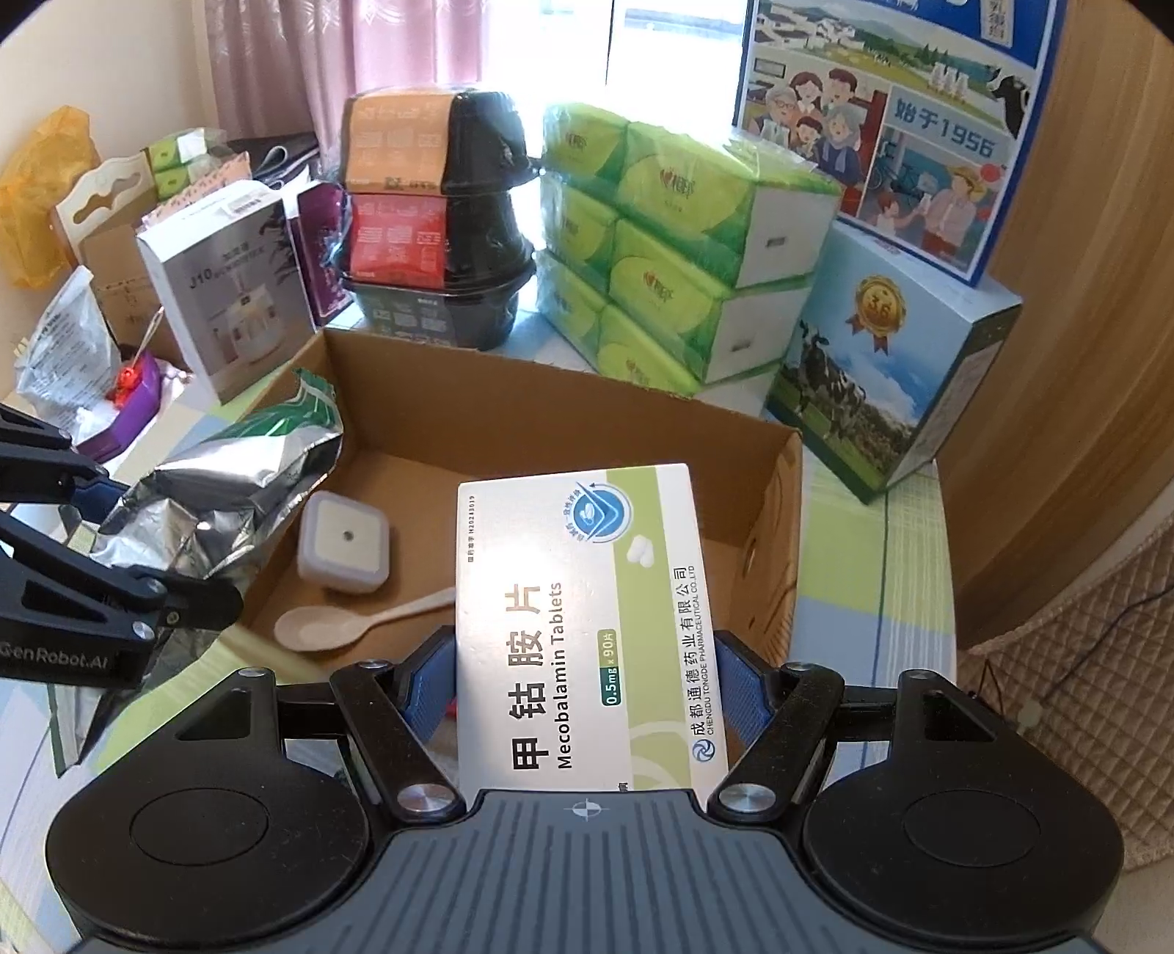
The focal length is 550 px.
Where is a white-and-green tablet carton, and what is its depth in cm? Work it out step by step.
Pixel: (588, 624)
Edge pixels: (456, 637), (712, 630)
Size in the image = sqrt((712 - 456)**2 + (637 - 630)**2) = 256 px
True size ~ 6.3 cm
Depth = focal length * true size / size in the image = 550 * 6.3 / 256 = 13.5 cm
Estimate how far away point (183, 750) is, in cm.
5.5
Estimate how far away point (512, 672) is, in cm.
12.7
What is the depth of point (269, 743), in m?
0.062
